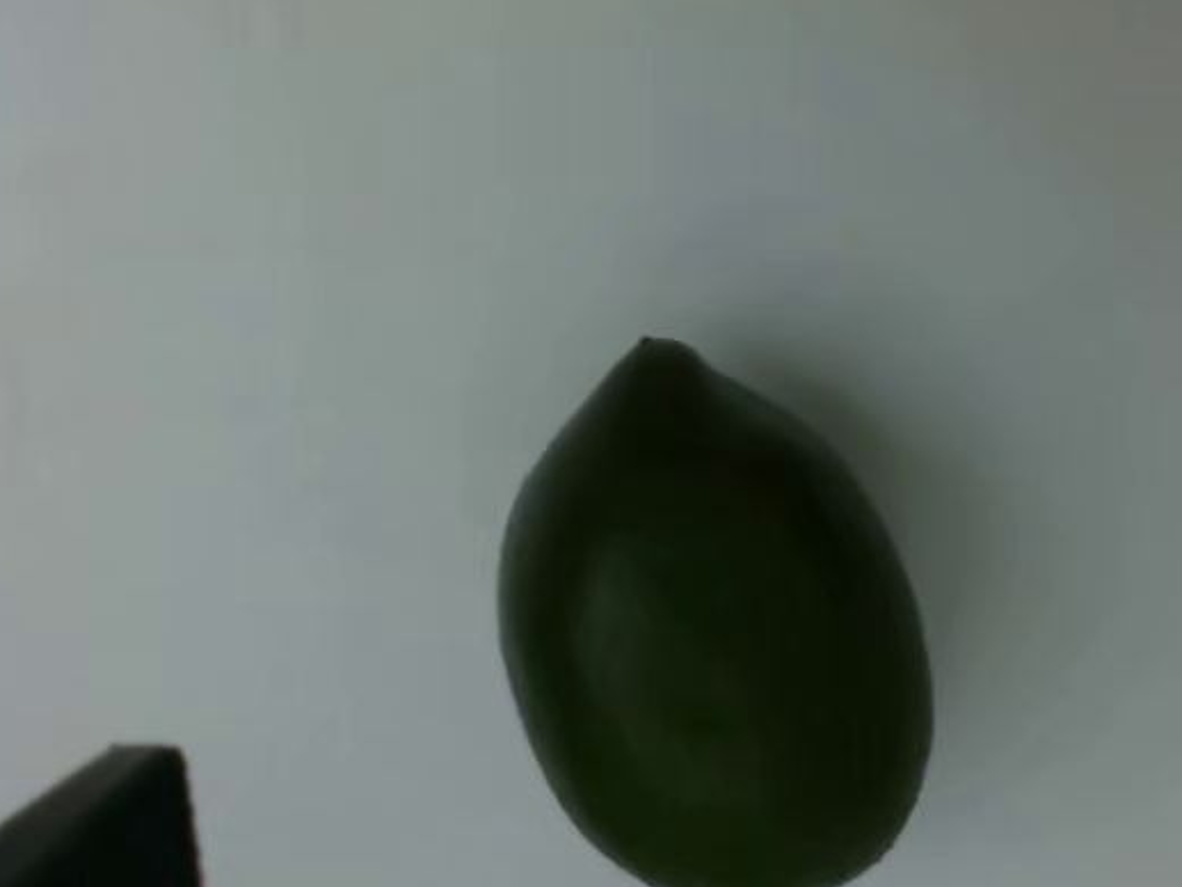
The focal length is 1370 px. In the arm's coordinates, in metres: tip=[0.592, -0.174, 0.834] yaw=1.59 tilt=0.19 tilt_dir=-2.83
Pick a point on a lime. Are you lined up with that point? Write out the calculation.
Lime: at (714, 634)
Where the gripper would land: (729, 614)
Gap right in the picture ≈ -0.001 m
Gap up in the picture ≈ -0.002 m
Picture right, in the arm's axes = (cos(yaw), sin(yaw)) = (cos(1.59), sin(1.59)) = (-0.019, 1.000)
Picture up, in the arm's axes = (-sin(yaw), cos(yaw)) = (-1.000, -0.019)
Move = gap right × picture right + gap up × picture up = -0.001 × (-0.019, 1.000) + (-0.002) × (-1.000, -0.019) = (0.002, -0.001) m
Target = tip + move = (0.592, -0.174) + (0.002, -0.001) = (0.594, -0.175) m
Length of the move = √(0.002² + (-0.001)²) = 0.002 m
Lined up (within 0.02 m)? 0.002 < 0.02, so yes
